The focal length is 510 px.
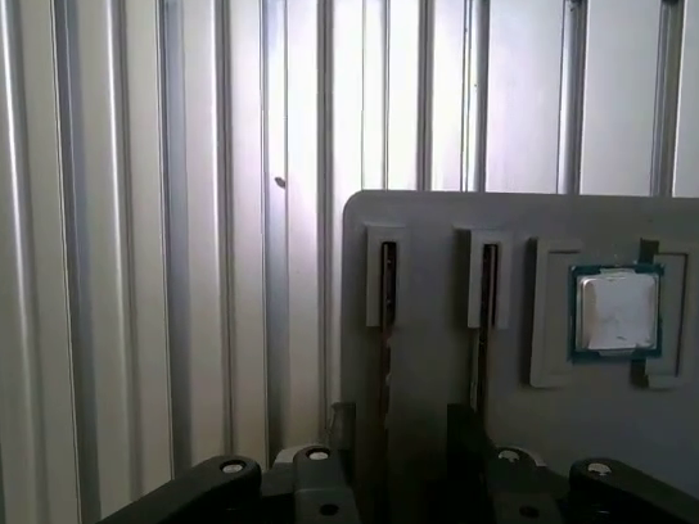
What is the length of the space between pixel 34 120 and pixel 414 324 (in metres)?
0.170

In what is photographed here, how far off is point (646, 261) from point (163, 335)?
195 mm

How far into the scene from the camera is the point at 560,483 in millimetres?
109

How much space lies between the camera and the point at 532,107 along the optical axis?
8.00 inches

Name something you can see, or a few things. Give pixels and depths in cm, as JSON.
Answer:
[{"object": "grey parts tray", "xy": [442, 224], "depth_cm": 19.8}, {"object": "processor", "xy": [618, 311], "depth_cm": 18.9}, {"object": "ram", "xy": [387, 339], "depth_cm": 19.9}]

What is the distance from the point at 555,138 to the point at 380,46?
0.079 meters

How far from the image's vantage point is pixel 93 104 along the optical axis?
20.4 cm

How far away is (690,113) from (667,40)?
0.031 metres

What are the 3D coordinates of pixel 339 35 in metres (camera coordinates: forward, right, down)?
(0.202, -0.004, -0.089)

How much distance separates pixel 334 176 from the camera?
205mm

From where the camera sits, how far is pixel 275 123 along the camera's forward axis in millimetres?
205

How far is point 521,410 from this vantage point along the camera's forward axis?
0.665ft

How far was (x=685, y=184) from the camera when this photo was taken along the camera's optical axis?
204 mm

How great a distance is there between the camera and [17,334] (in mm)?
209

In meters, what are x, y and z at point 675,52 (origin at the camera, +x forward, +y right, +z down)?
(0.202, 0.131, -0.085)
